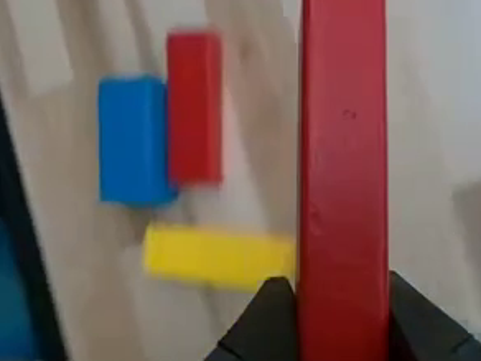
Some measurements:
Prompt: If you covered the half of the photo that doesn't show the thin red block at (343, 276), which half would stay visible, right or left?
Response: Right

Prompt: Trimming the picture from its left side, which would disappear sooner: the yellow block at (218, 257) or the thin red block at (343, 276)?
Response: The yellow block

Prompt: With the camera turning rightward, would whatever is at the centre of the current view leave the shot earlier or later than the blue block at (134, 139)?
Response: Later

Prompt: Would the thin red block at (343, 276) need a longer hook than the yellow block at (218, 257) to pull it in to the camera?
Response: No

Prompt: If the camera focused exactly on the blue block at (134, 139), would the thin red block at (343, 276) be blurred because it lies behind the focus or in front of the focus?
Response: In front of the focus

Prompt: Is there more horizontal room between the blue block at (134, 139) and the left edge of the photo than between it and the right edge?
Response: No

